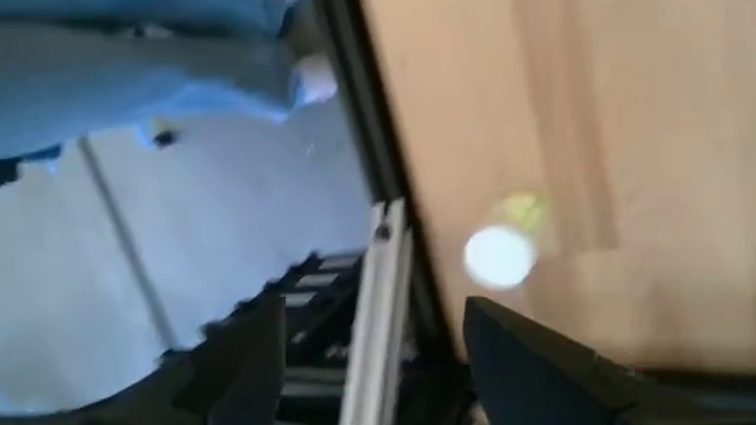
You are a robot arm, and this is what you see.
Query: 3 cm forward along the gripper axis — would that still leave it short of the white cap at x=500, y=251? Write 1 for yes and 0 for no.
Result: 1
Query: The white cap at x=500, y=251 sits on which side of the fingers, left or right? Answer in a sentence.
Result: The white cap at x=500, y=251 lies to the gripper's right.
